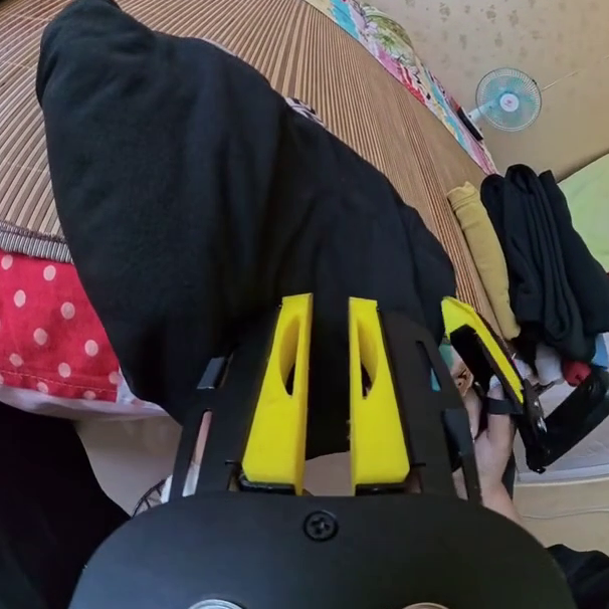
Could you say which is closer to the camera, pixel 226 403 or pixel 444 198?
pixel 226 403

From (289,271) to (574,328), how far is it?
54.7 cm

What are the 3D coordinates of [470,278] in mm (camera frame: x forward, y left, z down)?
(478, -314, -49)

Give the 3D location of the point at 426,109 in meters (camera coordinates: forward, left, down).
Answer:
(0.825, -0.429, -0.717)

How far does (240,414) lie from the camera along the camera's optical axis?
0.076m

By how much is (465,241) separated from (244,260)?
571 millimetres

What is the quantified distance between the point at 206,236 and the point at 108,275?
4.6cm

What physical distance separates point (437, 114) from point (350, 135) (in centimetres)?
87.8

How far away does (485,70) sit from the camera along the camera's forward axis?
115.3 cm

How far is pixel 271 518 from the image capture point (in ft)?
0.155

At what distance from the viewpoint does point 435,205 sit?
50.9cm

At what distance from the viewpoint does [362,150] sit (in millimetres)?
379

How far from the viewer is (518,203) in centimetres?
49.7

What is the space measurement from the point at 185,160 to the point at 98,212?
0.048m

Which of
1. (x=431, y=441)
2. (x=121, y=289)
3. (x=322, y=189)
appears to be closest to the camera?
(x=431, y=441)

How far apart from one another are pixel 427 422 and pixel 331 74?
582 mm

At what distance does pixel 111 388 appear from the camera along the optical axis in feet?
0.487

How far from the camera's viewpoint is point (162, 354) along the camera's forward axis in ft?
0.391

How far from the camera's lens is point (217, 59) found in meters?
0.153

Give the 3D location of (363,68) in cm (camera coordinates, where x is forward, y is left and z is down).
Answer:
(55.7, -13.3, -59.4)

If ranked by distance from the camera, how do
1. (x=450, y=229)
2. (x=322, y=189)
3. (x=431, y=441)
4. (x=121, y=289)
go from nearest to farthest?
(x=431, y=441) → (x=121, y=289) → (x=322, y=189) → (x=450, y=229)

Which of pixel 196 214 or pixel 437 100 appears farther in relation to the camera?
pixel 437 100

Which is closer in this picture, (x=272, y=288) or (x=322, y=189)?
(x=272, y=288)
